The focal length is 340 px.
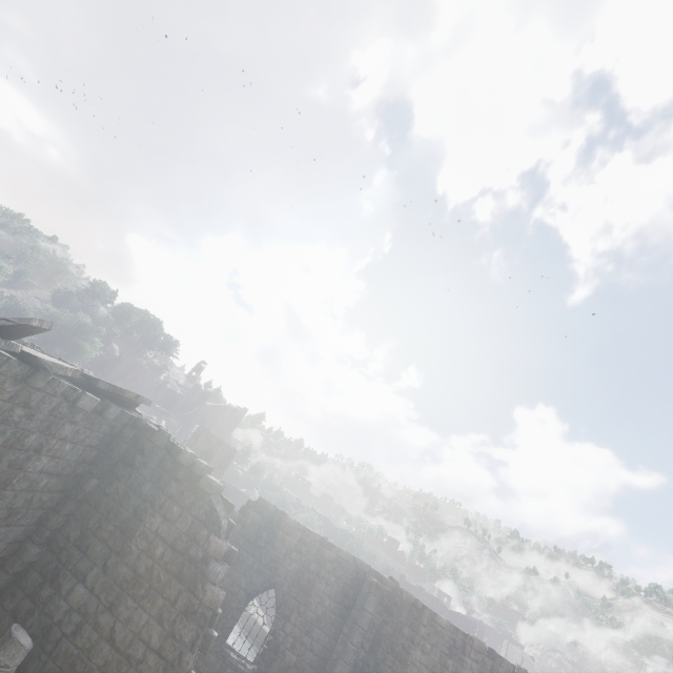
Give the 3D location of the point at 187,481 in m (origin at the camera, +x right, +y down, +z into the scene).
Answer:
(-4.23, 4.11, 9.56)

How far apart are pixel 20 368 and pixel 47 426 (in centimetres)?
182

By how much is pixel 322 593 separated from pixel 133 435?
12341mm

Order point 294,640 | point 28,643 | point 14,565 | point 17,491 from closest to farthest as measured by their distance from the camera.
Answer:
point 28,643
point 17,491
point 14,565
point 294,640

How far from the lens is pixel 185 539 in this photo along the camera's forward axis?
8.85m

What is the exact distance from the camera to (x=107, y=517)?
9094 millimetres

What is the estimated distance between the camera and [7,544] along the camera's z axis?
26.3 ft

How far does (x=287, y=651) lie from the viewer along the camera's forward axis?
15000 mm

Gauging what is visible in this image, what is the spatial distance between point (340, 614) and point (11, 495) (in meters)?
14.5

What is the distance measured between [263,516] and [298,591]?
3715mm

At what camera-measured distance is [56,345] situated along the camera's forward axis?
56875 millimetres

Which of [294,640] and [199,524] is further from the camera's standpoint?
[294,640]

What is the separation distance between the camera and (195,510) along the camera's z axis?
9.19m

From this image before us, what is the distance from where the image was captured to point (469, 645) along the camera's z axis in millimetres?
15250

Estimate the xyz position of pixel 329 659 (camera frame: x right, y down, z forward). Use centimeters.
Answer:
(-30, 1411, 1469)

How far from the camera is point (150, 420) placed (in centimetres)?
1098

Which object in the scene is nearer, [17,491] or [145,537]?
[17,491]

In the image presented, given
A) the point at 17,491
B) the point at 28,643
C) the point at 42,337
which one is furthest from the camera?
the point at 42,337

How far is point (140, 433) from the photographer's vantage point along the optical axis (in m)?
10.3

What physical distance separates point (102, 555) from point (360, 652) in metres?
12.5

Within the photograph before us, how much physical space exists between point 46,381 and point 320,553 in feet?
48.8

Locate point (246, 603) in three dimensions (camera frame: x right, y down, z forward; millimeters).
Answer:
(-4258, 12625, 15938)

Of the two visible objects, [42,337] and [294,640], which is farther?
[42,337]
